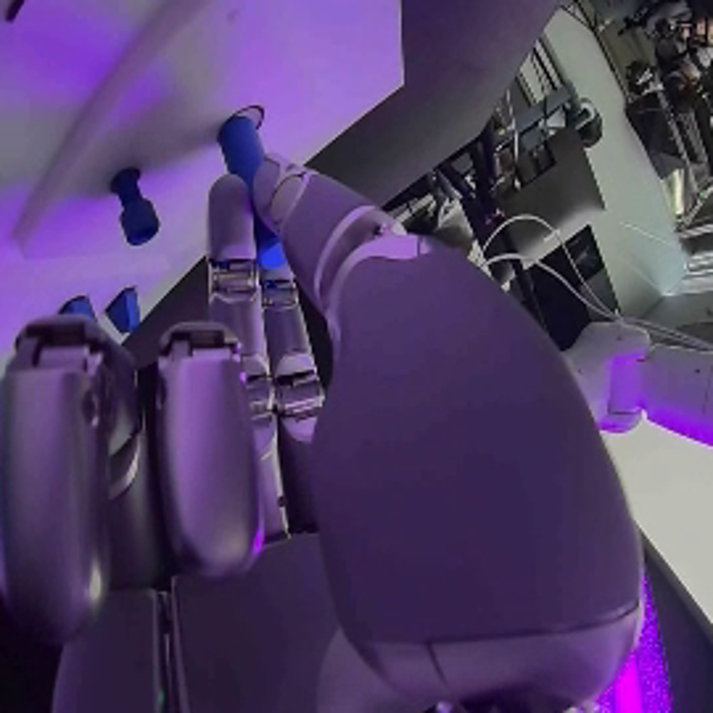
1. Now determine: the spot at (378,175) or the spot at (157,40), which is farther from the camera?
the spot at (378,175)
2. What depth would a depth sensor at the camera report for the spot at (278,72)? No need to be exact. Don't use digits.
twelve centimetres
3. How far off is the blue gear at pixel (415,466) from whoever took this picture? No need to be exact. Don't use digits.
no blue gear visible
